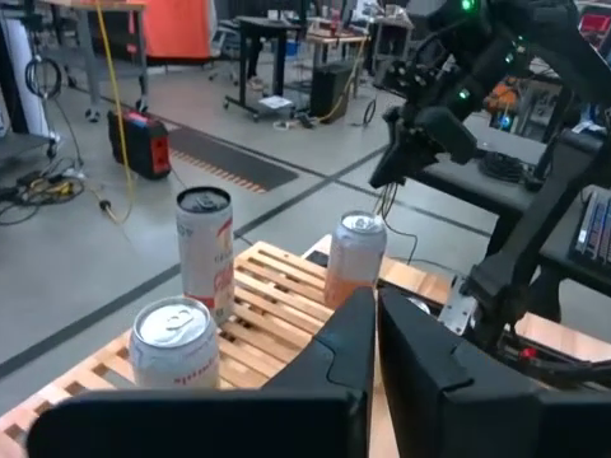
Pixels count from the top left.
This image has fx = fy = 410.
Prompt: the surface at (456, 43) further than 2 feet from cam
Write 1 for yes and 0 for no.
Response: 0

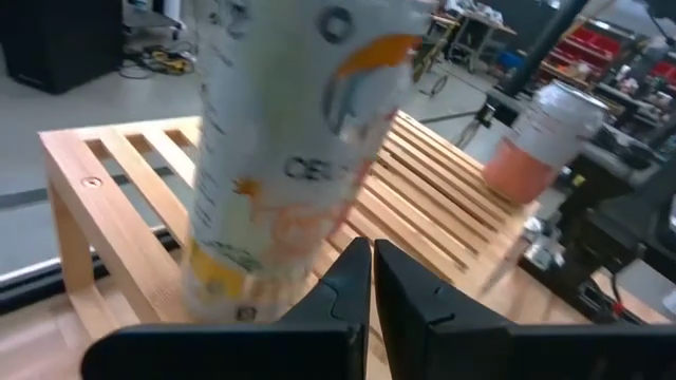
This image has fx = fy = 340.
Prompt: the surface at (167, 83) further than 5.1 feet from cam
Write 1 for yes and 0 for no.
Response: 1

